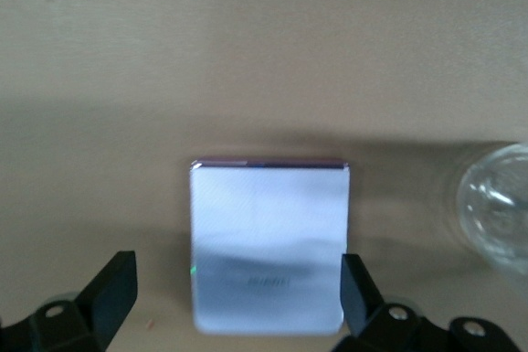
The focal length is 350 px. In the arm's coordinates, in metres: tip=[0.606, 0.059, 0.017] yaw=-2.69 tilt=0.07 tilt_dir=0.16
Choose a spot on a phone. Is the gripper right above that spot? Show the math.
Phone: pixel (269, 217)
Spot straight below the gripper: (244, 253)
Offset right in the picture ~ 0.013 m
Offset up in the picture ~ 0.018 m
Picture right, in the arm's axes = (cos(yaw), sin(yaw)) = (cos(-2.69), sin(-2.69)) = (-0.900, -0.436)
Picture up, in the arm's axes = (-sin(yaw), cos(yaw)) = (0.436, -0.900)
Move = offset right * picture right + offset up * picture up = 0.013 * (-0.900, -0.436) + 0.018 * (0.436, -0.900) = (-0.004, -0.022) m
Goal = tip + move = (0.606, 0.059) + (-0.004, -0.022) = (0.602, 0.037) m
Length of the move = sqrt((-0.004)**2 + (-0.022)**2) = 0.022 m
Lined up (within 0.02 m)? 0.022 >= 0.02, so no
